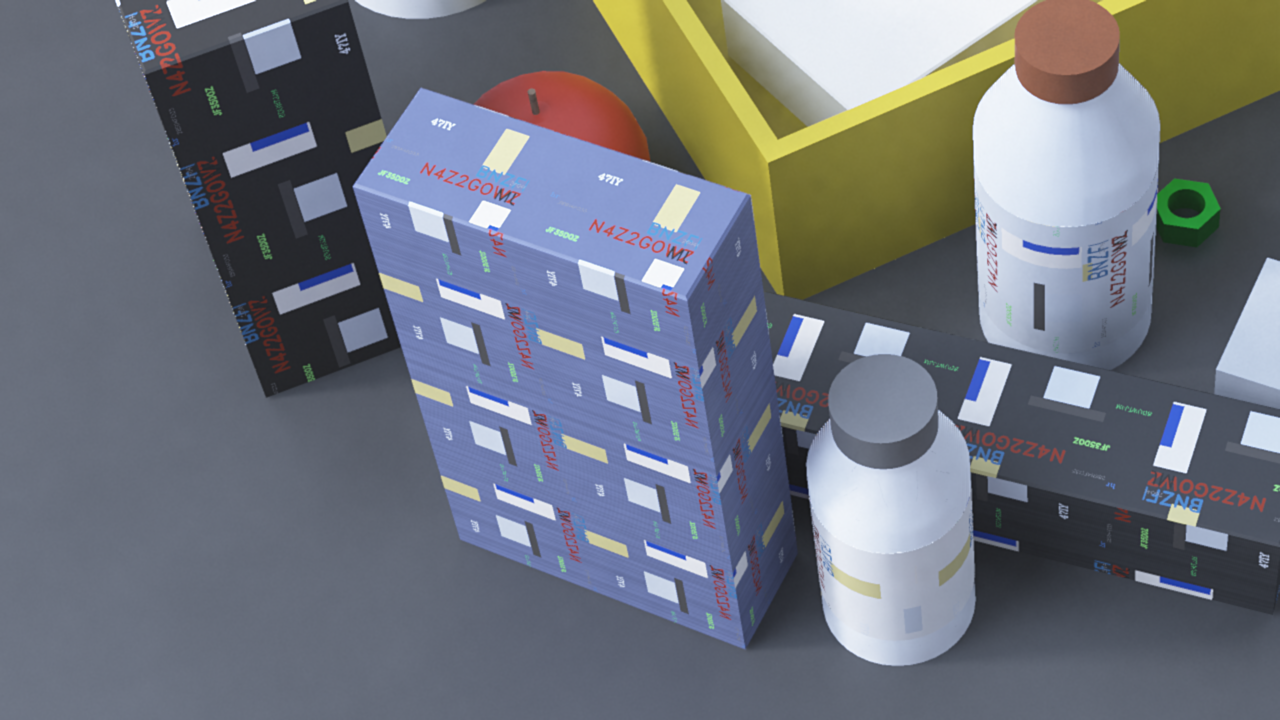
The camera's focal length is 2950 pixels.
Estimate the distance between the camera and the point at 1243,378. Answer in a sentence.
The distance between the camera and the point at 1243,378 comes out to 88.0 cm.
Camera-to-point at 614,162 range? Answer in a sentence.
The photo places the point at 614,162 at a depth of 78.1 cm.
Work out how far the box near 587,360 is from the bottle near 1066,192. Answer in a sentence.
distance from the box near 587,360 to the bottle near 1066,192 is roughly 16.1 cm
